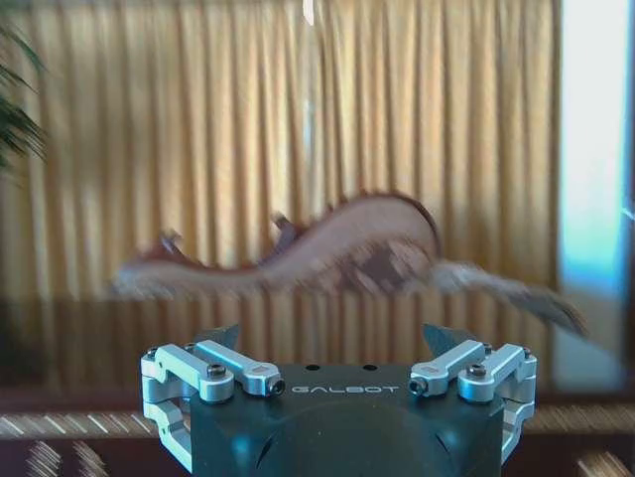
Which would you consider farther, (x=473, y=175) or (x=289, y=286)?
(x=473, y=175)

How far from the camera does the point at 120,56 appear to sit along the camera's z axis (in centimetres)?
245.1

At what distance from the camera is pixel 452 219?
2552mm

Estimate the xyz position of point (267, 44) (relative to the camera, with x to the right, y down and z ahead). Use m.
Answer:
(-0.290, -1.245, 2.447)

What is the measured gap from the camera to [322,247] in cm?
193.7

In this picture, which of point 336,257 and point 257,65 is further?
point 257,65

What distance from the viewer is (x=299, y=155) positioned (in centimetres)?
249.5

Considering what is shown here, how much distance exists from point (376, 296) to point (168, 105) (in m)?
1.817

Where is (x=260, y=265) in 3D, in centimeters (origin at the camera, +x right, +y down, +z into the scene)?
(-26.9, 12.7, 198.8)

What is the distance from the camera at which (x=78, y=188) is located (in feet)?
8.232

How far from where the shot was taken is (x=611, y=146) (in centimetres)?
173.0

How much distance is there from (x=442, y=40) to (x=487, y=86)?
0.421m

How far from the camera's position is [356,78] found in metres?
2.494

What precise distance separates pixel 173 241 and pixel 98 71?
1.347 metres

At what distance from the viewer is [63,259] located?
8.333 ft

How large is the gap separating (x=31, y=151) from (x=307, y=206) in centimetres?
180.9

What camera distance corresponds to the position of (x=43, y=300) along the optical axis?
248.3 cm

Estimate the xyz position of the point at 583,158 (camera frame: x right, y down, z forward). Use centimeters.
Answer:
(135.4, -41.2, 192.5)

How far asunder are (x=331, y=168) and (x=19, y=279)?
218.2cm

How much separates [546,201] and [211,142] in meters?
2.198

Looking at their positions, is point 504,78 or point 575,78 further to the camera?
point 504,78
